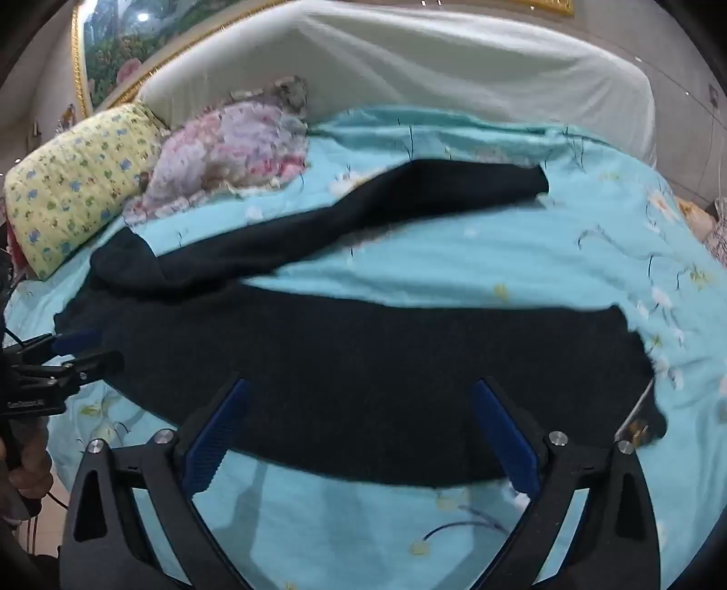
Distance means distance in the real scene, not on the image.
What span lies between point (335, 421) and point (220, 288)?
0.544ft

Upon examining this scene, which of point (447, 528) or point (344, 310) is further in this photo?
point (344, 310)

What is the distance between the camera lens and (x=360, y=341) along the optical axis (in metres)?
0.17

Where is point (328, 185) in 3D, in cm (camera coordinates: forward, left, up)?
(40.0, 4.9, 17.2)

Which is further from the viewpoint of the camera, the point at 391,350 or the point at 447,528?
the point at 391,350

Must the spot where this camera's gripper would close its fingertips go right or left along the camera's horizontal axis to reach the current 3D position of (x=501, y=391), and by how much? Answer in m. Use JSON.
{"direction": "right", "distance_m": 0.052}

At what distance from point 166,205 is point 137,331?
1.099 ft

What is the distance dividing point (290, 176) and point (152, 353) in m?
0.35

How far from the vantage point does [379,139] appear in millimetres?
450

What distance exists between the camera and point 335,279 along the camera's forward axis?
232 millimetres

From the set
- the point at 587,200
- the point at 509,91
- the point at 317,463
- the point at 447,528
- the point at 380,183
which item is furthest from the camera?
the point at 509,91

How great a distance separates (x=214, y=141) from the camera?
42.5 centimetres

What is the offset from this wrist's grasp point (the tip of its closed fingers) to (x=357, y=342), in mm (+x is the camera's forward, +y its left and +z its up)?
(43, 3, 9)

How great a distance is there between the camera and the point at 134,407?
0.494 feet

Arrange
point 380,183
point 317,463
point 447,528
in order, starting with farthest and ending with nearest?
point 380,183 > point 317,463 > point 447,528

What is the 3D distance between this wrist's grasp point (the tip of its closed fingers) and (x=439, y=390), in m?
0.05

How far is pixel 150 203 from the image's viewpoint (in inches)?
17.18

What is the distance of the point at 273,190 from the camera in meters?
0.39

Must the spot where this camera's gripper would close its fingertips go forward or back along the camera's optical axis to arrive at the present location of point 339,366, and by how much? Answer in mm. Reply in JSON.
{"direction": "forward", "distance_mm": 33}

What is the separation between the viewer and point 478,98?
416 millimetres

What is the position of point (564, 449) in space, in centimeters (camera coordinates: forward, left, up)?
(5.6, -5.9, -4.3)

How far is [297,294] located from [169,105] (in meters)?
0.76

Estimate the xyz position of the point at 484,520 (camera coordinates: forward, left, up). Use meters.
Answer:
(0.089, -0.057, -0.102)

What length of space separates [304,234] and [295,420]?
18.3 centimetres

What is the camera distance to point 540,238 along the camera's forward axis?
0.25 m

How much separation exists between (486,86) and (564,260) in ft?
1.41

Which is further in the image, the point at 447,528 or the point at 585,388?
the point at 585,388
